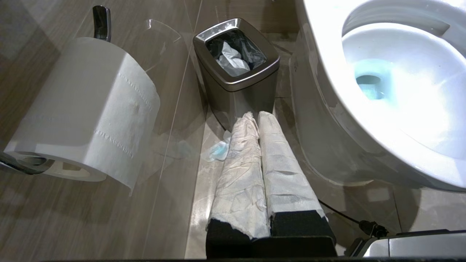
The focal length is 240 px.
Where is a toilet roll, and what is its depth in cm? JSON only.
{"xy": [91, 105], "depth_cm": 17.2}
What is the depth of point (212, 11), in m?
0.91
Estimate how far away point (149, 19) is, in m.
0.43
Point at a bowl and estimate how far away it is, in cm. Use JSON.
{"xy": [327, 72], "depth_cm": 42.2}
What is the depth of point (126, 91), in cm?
19.9
